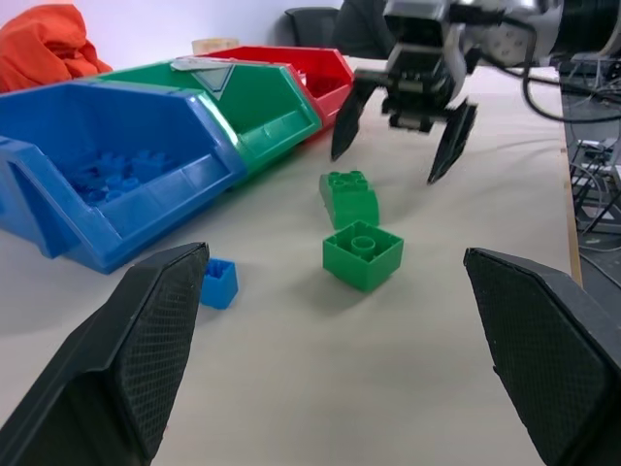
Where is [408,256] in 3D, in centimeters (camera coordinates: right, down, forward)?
(6.0, 1.4, 23.0)

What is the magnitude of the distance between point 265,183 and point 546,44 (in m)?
0.252

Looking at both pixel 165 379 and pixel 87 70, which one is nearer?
pixel 165 379

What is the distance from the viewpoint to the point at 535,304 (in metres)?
0.071

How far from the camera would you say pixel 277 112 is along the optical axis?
37.9cm

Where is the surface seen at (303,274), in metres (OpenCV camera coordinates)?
(-0.003, 0.023, 0.220)

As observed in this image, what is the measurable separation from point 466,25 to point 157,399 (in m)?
0.312

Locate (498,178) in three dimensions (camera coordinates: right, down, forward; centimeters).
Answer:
(15.8, -4.7, 31.5)

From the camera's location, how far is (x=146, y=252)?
246 mm

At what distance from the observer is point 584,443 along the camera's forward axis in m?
0.060

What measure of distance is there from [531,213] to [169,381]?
0.274 metres

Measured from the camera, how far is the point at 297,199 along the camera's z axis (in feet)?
0.977

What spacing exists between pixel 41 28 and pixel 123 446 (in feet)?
1.986

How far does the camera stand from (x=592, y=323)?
0.203 feet

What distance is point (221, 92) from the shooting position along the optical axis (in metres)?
0.401

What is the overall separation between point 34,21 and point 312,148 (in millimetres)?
421

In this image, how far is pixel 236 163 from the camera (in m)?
0.276

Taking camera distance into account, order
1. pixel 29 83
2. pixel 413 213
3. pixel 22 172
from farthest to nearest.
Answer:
pixel 29 83
pixel 413 213
pixel 22 172

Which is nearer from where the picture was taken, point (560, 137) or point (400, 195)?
point (400, 195)

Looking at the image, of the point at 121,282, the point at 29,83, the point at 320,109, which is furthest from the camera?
the point at 29,83

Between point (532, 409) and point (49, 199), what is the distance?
22.2 centimetres

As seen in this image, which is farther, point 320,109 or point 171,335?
point 320,109

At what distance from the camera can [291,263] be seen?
228 millimetres
